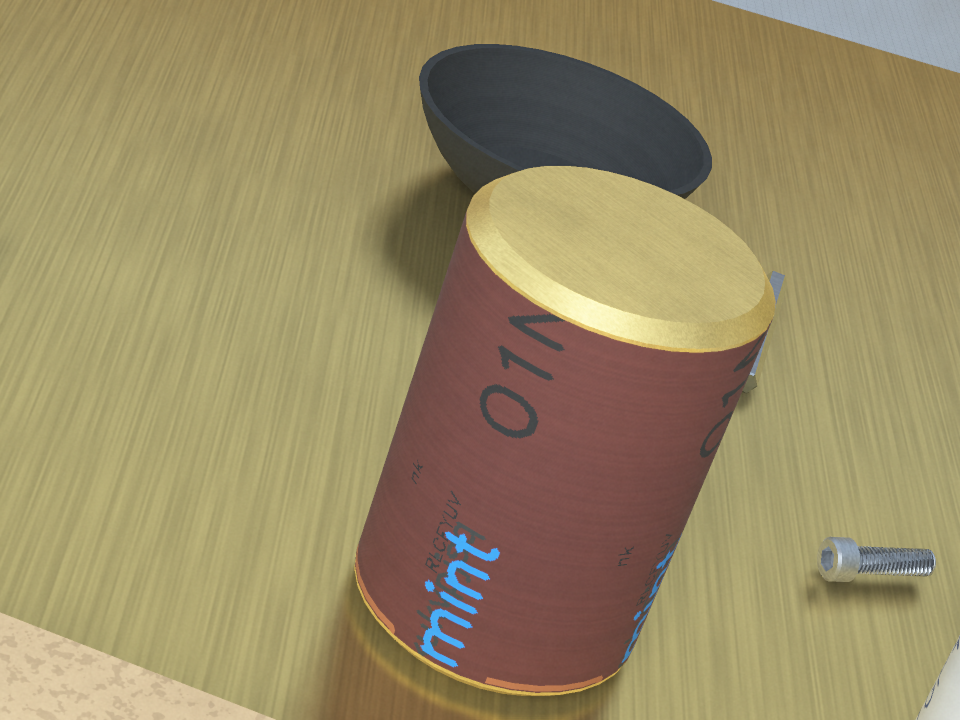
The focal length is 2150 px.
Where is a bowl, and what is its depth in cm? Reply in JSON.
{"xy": [553, 119], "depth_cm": 77.2}
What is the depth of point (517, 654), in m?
0.507
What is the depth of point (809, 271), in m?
0.757
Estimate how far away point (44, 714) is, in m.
0.410
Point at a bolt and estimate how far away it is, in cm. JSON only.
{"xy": [870, 560], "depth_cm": 59.8}
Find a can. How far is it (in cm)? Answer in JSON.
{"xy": [558, 427], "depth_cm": 47.4}
